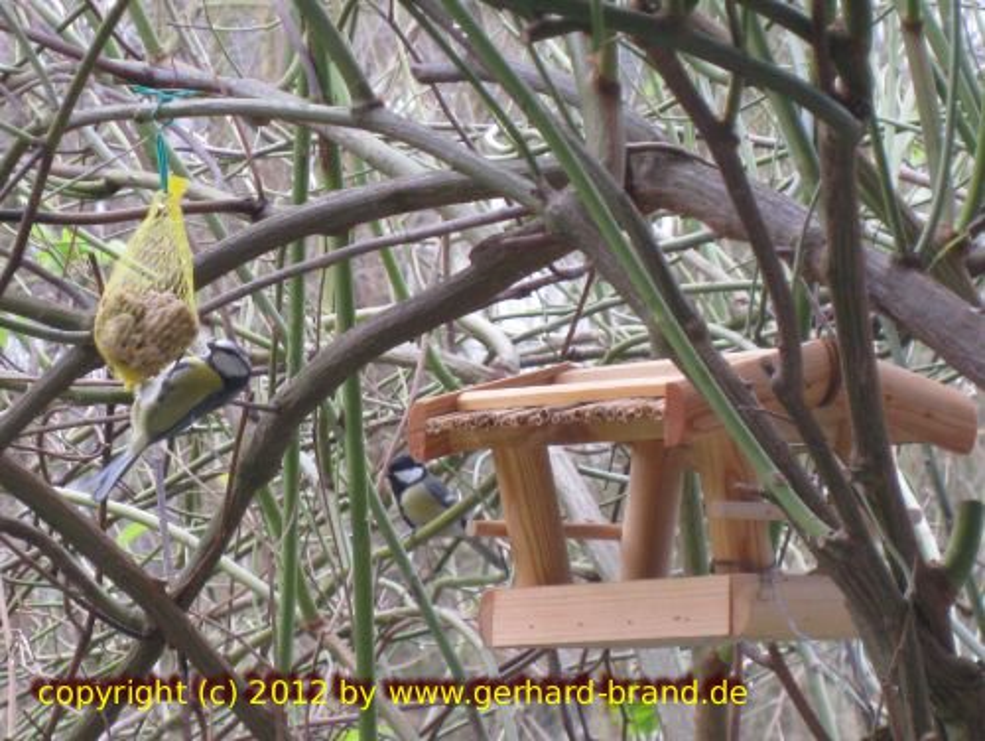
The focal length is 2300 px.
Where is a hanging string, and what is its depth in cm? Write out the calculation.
Pixel: (162, 125)
Opposite edges: (158, 89), (164, 192)
Apparent size = √((164 − 158)² + (192 − 89)²) = 103 px
Real size ≈ 7.6 cm
Distance = focal length × real size / apparent size = 2300 × 7.6 / 103 = 169.7 cm
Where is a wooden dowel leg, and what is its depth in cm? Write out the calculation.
Pixel: (532, 515)
Opposite edges: (517, 448), (546, 582)
Apparent size = √((546 − 517)² + (582 − 448)²) = 137 px
Real size ≈ 10.7 cm
Distance = focal length × real size / apparent size = 2300 × 10.7 / 137 = 179.6 cm
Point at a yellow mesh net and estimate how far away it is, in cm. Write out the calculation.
Pixel: (150, 294)
Opposite edges: (129, 387), (174, 176)
Apparent size = √((174 − 129)² + (387 − 176)²) = 216 px
Real size ≈ 15.3 cm
Distance = focal length × real size / apparent size = 2300 × 15.3 / 216 = 162.9 cm
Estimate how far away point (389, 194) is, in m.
1.621
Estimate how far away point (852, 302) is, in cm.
131.8
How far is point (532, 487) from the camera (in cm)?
180.7
